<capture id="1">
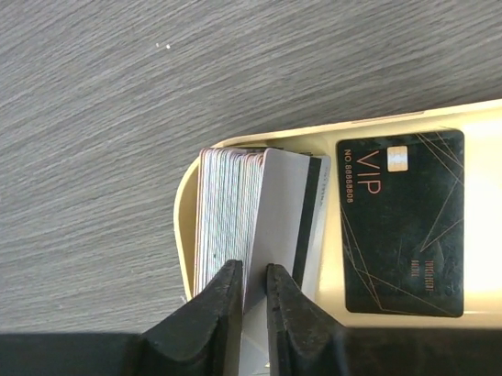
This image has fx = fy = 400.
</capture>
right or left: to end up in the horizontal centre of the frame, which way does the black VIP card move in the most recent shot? left
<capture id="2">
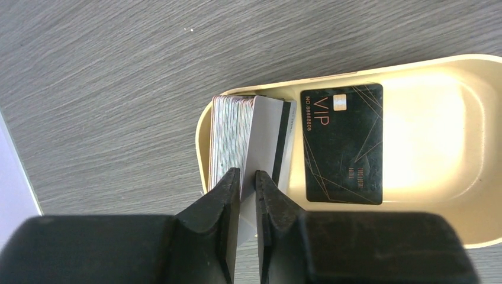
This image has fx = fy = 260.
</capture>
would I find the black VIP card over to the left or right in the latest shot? right
